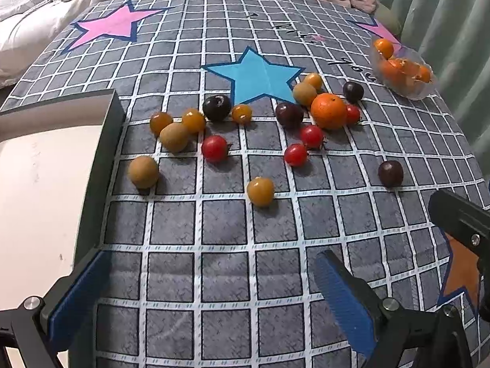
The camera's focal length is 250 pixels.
How about the dark fruit near <218, 106>, does it exceed 10 mm across?

yes

distance camera the tray
A rough figure will do.

186 mm

Now determine: the dark fruit near <218, 106> or the grid-patterned cloth near <215, 324>, which is farther from the camera?

the dark fruit

